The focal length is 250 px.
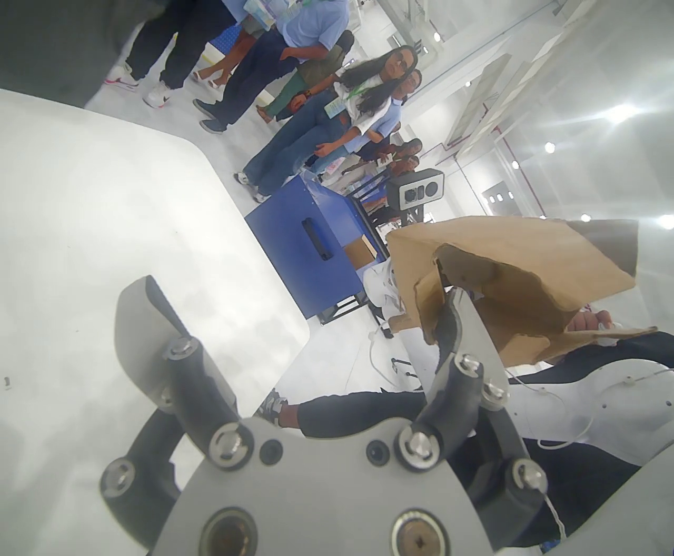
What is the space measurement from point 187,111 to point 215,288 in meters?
2.305

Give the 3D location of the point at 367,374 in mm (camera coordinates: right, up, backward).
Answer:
(397, -960, -2475)

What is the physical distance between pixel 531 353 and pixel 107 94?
87.74 inches

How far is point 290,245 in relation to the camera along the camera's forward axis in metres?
0.794

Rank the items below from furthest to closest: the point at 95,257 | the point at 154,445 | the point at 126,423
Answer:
the point at 95,257 → the point at 126,423 → the point at 154,445

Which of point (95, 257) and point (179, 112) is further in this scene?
point (179, 112)

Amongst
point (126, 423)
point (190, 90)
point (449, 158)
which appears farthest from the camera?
point (449, 158)

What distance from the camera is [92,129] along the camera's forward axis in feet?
1.297

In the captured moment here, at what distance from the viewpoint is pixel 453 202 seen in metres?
6.260

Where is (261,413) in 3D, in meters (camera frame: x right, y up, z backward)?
(-0.303, -0.628, -1.143)

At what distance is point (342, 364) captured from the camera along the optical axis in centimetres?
214.4

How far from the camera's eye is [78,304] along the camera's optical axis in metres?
0.278

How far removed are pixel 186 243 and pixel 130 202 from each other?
107 mm

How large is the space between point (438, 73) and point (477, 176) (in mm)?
2718

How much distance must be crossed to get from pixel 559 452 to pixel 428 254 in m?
0.444

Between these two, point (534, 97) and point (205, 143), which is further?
point (534, 97)

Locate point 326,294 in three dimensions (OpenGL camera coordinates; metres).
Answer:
(-0.004, -0.054, -0.795)

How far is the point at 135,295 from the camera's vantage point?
8.2 cm

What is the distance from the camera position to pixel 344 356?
7.350ft

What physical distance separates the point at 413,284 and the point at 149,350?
5.93 inches

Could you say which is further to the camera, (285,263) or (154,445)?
(285,263)

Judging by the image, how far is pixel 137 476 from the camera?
0.193ft

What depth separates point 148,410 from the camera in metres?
0.289
